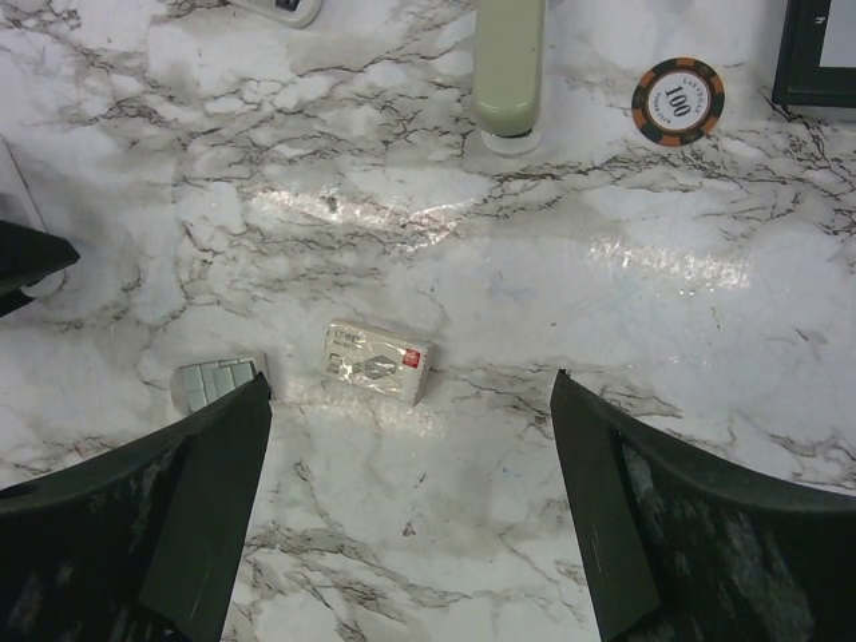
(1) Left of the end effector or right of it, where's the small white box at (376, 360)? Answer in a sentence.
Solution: To reach the small white box at (376, 360), the hand has to go left.
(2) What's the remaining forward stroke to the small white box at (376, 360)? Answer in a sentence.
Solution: The gripper's remaining advance to be level with the small white box at (376, 360) is 77 millimetres.
